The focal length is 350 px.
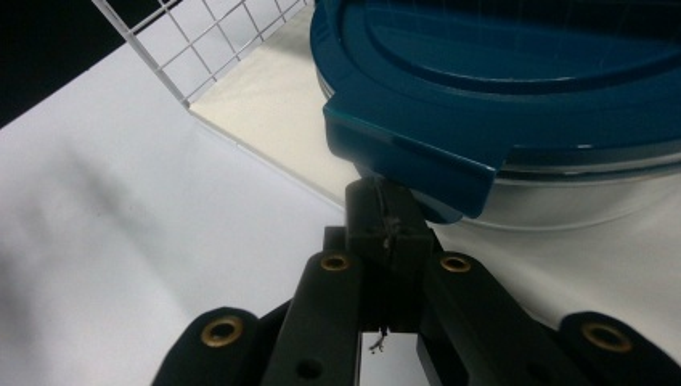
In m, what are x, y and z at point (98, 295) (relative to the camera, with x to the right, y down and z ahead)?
(-0.132, 0.056, 0.191)

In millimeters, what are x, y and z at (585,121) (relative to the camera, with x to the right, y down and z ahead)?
(52, -15, 73)

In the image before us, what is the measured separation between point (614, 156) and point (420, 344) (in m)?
0.057

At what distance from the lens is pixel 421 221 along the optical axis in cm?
8.0

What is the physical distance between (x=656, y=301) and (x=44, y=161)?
391 mm

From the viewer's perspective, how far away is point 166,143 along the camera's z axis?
0.830ft

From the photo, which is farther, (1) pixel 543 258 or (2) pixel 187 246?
(2) pixel 187 246

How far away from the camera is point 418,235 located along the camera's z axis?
0.250ft

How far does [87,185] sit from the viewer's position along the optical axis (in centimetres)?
25.1

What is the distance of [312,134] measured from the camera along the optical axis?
195 mm

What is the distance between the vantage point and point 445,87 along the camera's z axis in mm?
91

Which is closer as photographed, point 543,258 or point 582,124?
point 582,124

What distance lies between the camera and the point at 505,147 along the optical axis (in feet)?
0.241

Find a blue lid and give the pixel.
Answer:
(514, 73)

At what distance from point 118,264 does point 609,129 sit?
0.754 ft

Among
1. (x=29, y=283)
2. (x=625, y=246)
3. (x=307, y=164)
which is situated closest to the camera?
(x=625, y=246)

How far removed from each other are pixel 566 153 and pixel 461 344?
1.72 inches

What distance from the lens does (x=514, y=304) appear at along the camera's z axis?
63 mm
